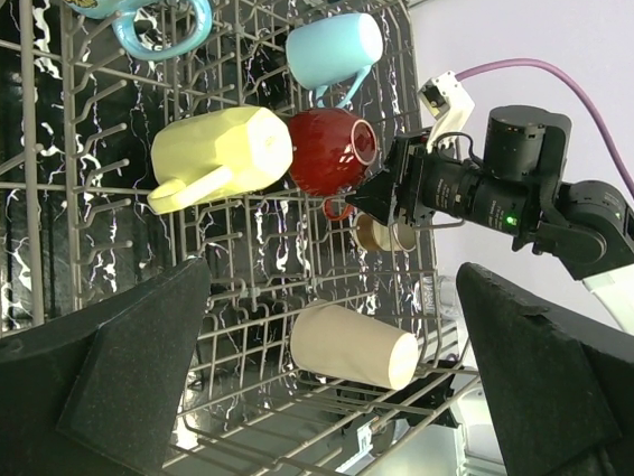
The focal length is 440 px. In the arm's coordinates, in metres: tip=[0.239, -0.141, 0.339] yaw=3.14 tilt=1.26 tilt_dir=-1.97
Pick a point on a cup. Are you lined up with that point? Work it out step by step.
Cup: at (208, 157)
Spot straight below the gripper: (24, 283)
Gap right in the image: about 0.087 m
Gap up in the image: about 0.106 m
Image right, in the arm's axes = (cos(yaw), sin(yaw)) = (cos(3.14), sin(3.14)) = (-1.000, 0.002)
Image up, in the arm's axes = (-sin(yaw), cos(yaw)) = (-0.002, -1.000)
Move = gap right * image right + gap up * image up = 0.087 * (-1.000, 0.002) + 0.106 * (-0.002, -1.000) = (-0.087, -0.106) m
Target = tip + move = (0.239, -0.141) + (-0.087, -0.106) = (0.152, -0.247) m
Length of the move = sqrt((-0.087)^2 + (-0.106)^2) = 0.137 m
Lined up (within 0.02 m)? 0.137 >= 0.02, so no
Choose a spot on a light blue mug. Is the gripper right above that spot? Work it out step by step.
Light blue mug: at (335, 49)
Spot straight below the gripper: (24, 283)
Gap right in the image: about 0.253 m
Gap up in the image: about 0.290 m
Image right, in the arm's axes = (cos(yaw), sin(yaw)) = (cos(3.14), sin(3.14)) = (-1.000, 0.002)
Image up, in the arm's axes = (-sin(yaw), cos(yaw)) = (-0.002, -1.000)
Move = gap right * image right + gap up * image up = 0.253 * (-1.000, 0.002) + 0.290 * (-0.002, -1.000) = (-0.254, -0.289) m
Target = tip + move = (0.239, -0.141) + (-0.254, -0.289) = (-0.015, -0.430) m
Length of the move = sqrt((-0.254)^2 + (-0.289)^2) = 0.385 m
Lined up (within 0.02 m)? 0.385 >= 0.02, so no
